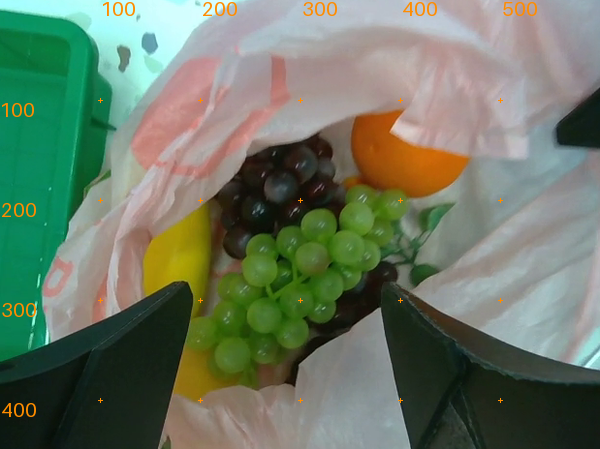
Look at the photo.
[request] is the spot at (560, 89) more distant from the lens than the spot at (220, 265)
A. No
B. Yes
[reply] A. No
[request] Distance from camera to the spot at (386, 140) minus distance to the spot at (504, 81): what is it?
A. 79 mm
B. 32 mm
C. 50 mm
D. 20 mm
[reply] A. 79 mm
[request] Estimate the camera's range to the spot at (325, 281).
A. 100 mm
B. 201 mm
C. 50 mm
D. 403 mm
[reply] B. 201 mm
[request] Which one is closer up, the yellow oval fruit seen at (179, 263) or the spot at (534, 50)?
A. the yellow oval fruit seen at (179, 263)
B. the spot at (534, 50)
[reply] B. the spot at (534, 50)
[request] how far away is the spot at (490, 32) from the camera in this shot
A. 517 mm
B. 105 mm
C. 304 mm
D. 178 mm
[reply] D. 178 mm
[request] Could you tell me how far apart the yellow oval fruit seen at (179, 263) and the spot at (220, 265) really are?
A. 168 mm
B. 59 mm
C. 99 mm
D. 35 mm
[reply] D. 35 mm
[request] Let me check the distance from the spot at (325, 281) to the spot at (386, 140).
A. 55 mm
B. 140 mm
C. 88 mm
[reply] C. 88 mm
